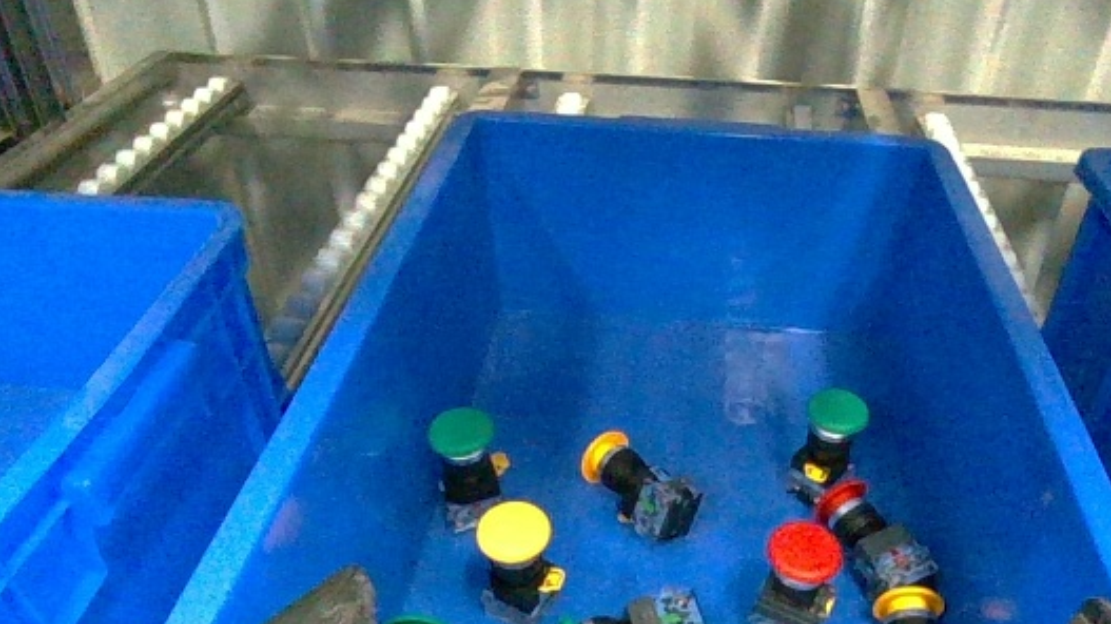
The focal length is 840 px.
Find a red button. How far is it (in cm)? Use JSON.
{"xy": [806, 555], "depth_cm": 44.0}
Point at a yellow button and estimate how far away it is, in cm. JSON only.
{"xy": [515, 532], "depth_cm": 44.8}
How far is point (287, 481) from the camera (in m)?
0.334
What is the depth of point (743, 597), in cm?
50.2
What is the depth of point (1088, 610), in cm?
9.5
